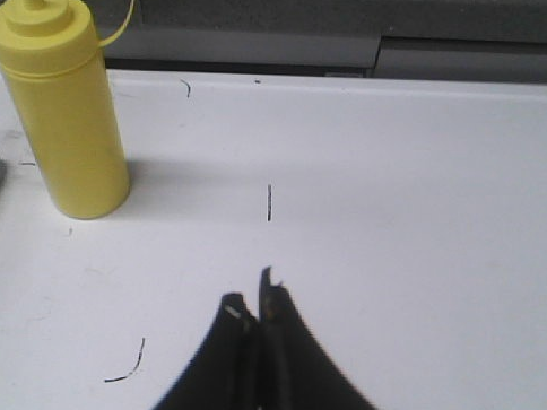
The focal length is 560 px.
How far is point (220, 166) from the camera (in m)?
0.48
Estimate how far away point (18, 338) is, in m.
0.37
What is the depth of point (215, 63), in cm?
56.6
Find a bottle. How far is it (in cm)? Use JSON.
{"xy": [42, 31], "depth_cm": 31.6}
